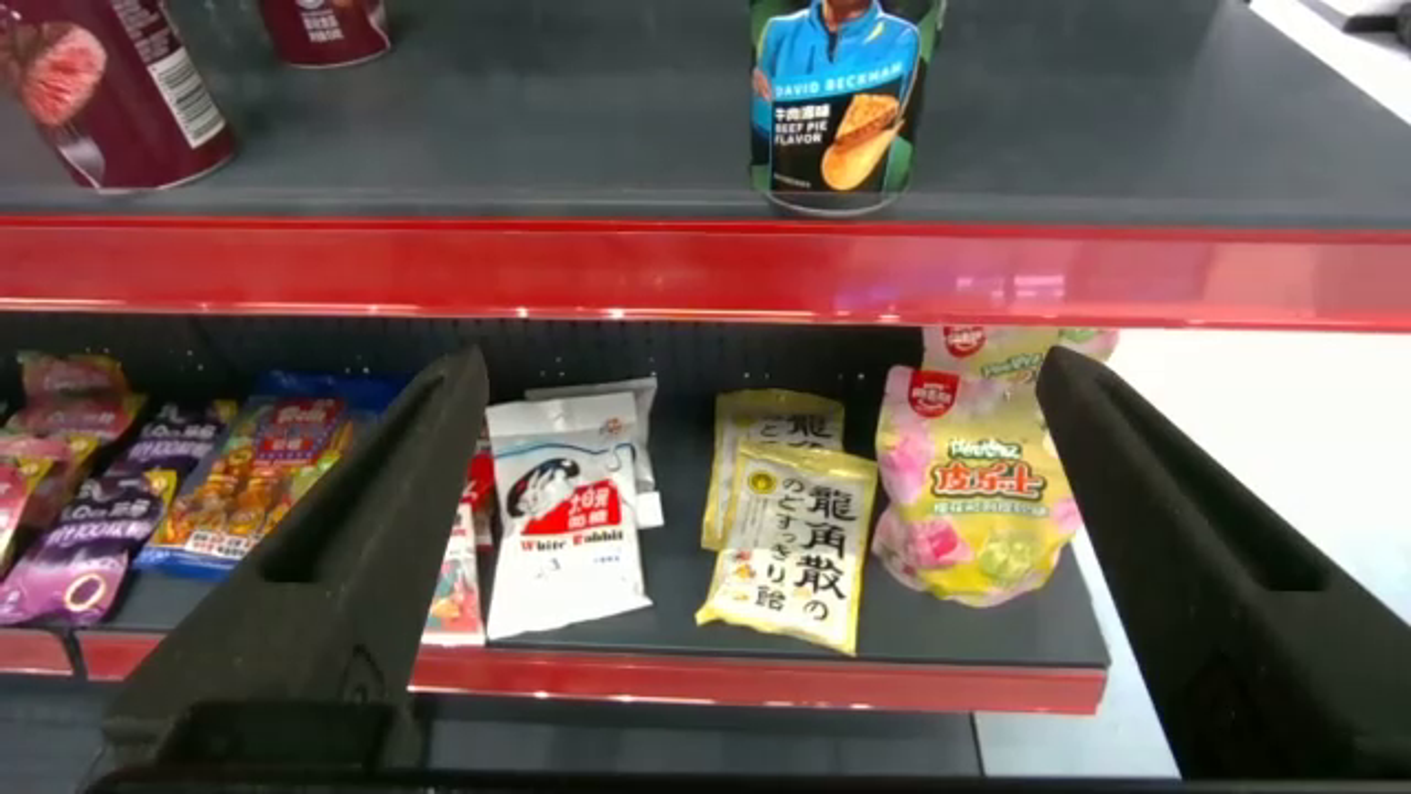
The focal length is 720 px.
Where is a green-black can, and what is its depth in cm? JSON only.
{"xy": [836, 100], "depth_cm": 25.6}
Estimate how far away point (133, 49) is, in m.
0.28
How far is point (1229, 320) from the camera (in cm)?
29.3
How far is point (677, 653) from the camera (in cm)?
59.1
